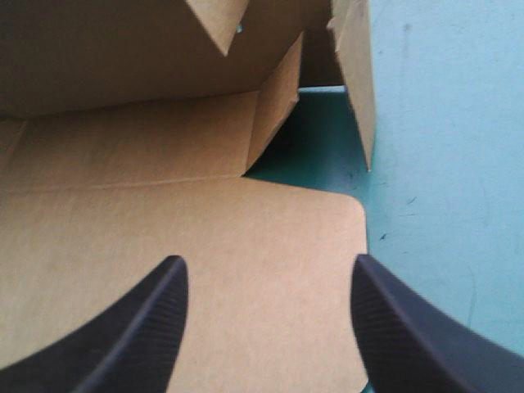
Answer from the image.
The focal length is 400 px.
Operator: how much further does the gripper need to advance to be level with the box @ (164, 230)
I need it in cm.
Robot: roughly 16.9 cm
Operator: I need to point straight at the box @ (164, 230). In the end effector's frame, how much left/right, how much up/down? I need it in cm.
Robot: left 7.5 cm, down 7.3 cm
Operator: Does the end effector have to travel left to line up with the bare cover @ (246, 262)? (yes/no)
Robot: yes
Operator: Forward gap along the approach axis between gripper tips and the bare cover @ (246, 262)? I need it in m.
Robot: roughly 0.132 m
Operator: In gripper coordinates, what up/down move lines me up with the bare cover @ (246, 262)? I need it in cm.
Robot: down 7.7 cm
